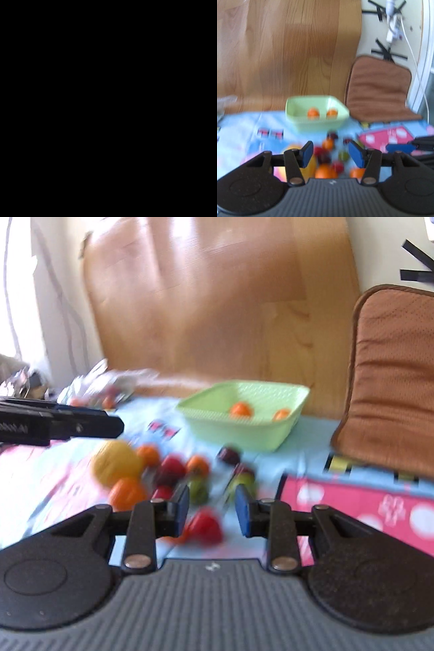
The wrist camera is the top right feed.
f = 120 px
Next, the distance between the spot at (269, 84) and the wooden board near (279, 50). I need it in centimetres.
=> 13.0 cm
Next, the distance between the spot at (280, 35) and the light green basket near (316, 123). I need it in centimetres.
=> 30.6 cm
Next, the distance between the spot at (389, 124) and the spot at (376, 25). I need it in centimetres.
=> 39.4 cm
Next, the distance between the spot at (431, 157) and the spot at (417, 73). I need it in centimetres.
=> 61.9 cm
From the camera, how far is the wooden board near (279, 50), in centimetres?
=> 36.3 cm
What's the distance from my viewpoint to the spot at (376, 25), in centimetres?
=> 39.1 cm
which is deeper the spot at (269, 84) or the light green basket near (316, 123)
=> The spot at (269, 84)
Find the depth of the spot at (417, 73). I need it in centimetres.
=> 53.5 cm
